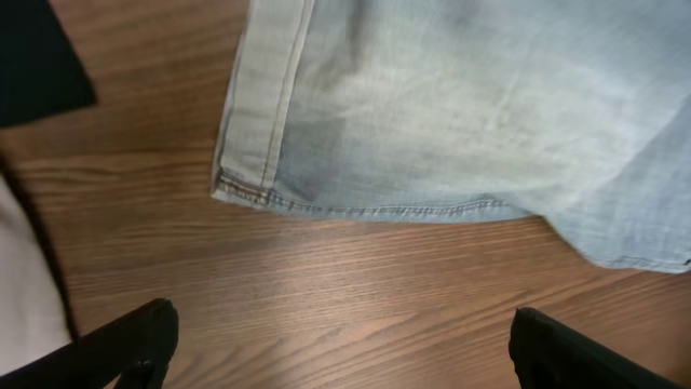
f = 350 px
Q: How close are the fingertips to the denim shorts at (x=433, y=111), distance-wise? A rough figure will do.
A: Roughly 7 inches.
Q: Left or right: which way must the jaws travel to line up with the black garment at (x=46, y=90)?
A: Left.
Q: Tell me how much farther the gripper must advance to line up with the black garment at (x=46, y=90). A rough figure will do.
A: Roughly 5 inches.
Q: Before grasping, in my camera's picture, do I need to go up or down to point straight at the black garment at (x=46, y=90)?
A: Up.
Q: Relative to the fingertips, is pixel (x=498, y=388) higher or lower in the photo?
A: Lower.
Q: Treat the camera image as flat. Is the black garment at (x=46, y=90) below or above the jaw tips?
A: Above.
